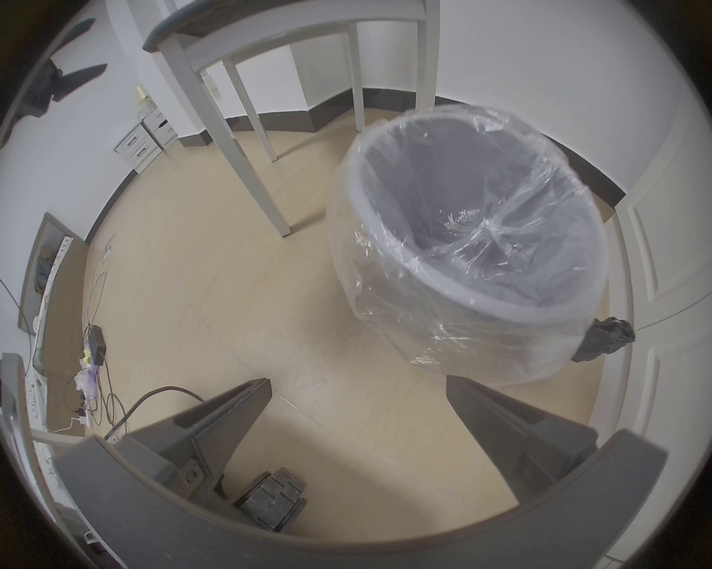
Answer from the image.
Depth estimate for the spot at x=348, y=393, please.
~11.1 inches
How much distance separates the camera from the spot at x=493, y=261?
~8.0 inches
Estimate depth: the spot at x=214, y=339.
~13.6 inches
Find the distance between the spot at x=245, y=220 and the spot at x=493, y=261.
~22.0 inches
